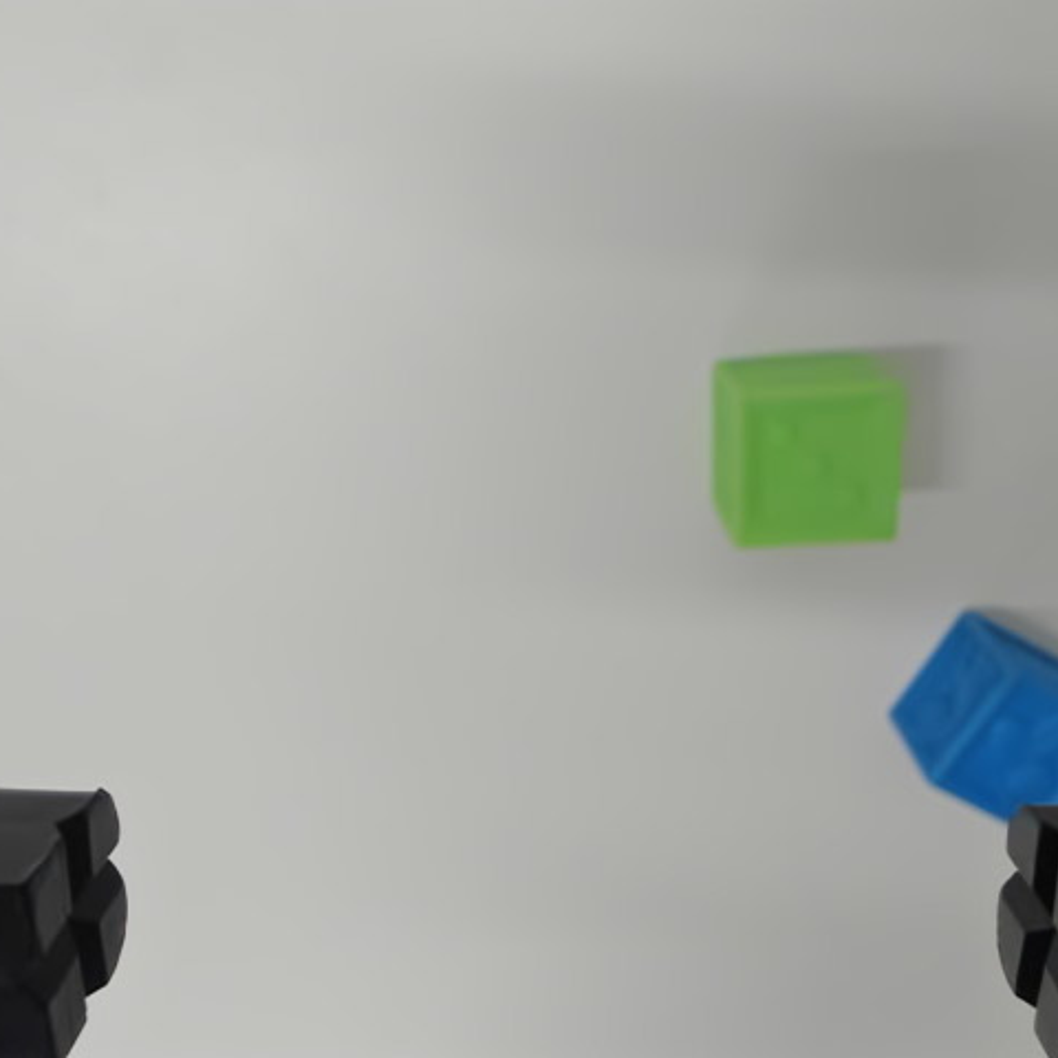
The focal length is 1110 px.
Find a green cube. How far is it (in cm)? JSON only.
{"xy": [810, 450], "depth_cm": 37.0}
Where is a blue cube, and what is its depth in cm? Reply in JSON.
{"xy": [1010, 717], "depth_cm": 40.5}
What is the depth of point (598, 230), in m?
0.395
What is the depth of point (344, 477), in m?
0.422
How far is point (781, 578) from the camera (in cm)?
43.9
